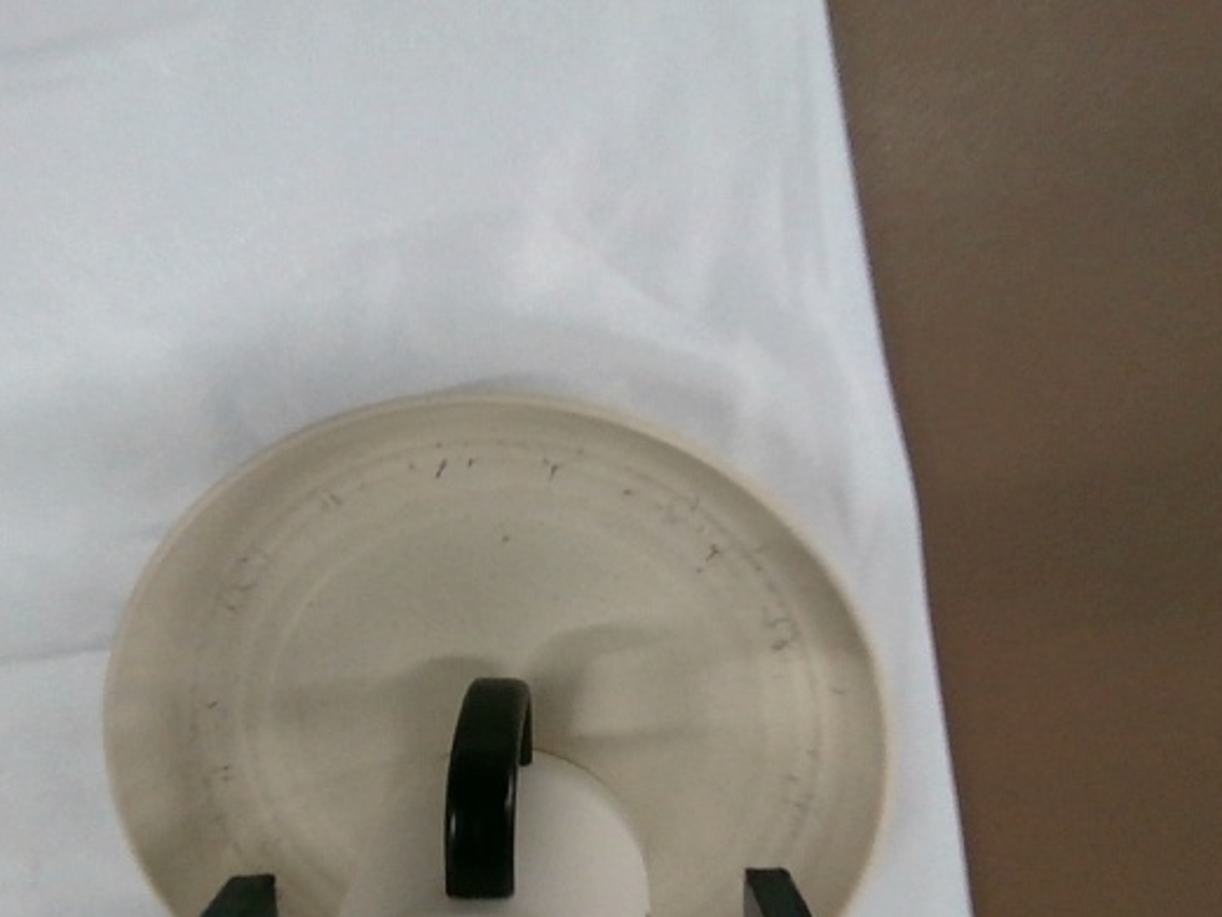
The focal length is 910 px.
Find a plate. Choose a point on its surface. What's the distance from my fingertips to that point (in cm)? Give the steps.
Where the fingertips would meet: pixel (511, 897), depth ≈ 16.4 cm
Plate: pixel (411, 549), depth ≈ 26.5 cm
Ahead = object depth − fingertip depth = 26.5 − 16.4 = 10.1 cm
Right of the fingertips ≈ -3.6 cm
Down from the fingertips ≈ -6.5 cm
Distance = √(ahead² + right² + down²) = √(10.1² + (-3.6)² + (-6.5)²) = 12.5 cm
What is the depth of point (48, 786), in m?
0.30
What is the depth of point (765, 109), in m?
0.23
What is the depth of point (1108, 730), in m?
0.28
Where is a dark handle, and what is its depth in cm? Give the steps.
Pixel: (496, 725)
Edge pixels: (472, 897), (501, 678)
Apparent size = √((501 − 472)² + (897 − 678)²) = 221 px
True size ≈ 5.8 cm
Depth = focal length × true size ÷ apparent size = 910 × 5.8 ÷ 221 = 23.9 cm
